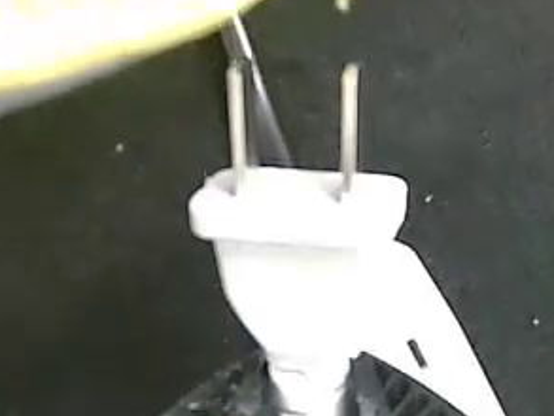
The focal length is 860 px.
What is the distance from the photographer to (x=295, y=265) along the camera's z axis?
0.362 feet

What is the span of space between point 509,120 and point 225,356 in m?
0.070

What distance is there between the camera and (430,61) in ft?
0.525

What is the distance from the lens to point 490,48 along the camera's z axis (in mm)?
161

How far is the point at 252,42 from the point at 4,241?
0.055 m

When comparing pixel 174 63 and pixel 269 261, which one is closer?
pixel 269 261

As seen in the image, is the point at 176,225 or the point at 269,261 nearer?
the point at 269,261

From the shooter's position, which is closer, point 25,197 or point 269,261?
point 269,261

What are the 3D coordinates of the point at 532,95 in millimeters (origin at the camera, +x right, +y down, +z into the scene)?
(49, -22, 162)

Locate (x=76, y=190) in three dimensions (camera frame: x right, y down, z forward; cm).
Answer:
(-3.4, -0.3, 15.5)

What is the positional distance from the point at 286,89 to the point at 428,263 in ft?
0.137

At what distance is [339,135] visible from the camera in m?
0.159

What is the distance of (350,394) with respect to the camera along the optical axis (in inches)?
4.65

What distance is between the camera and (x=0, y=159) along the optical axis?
6.05 inches

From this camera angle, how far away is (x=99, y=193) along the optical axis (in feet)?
0.510

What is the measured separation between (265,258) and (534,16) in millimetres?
84

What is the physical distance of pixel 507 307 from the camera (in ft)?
0.536
